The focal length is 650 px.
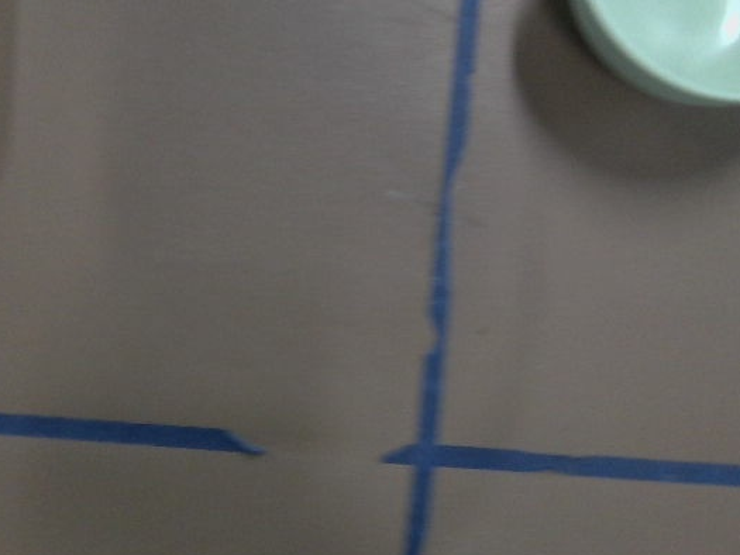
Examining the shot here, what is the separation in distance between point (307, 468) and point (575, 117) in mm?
206

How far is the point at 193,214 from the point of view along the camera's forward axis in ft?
0.988

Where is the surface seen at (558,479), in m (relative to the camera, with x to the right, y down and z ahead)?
(0.087, 0.093, 0.303)

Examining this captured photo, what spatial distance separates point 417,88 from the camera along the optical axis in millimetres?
306

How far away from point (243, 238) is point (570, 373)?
164mm

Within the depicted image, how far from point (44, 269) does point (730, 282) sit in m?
0.320

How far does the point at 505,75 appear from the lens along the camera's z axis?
1.008ft

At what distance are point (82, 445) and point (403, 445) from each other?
0.145 metres

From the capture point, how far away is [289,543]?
0.978ft

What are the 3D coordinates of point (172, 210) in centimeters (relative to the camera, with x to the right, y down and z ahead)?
(-9.1, -3.1, 30.1)

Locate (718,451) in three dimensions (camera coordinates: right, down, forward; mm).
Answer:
(162, 81, 306)

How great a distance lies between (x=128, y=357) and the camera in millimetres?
298

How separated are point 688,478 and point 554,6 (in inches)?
9.11

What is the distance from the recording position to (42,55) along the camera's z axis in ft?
0.987

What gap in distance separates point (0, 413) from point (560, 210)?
27.3 cm

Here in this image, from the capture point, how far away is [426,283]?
0.304 meters

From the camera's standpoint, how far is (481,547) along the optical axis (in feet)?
0.989

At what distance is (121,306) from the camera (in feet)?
0.980
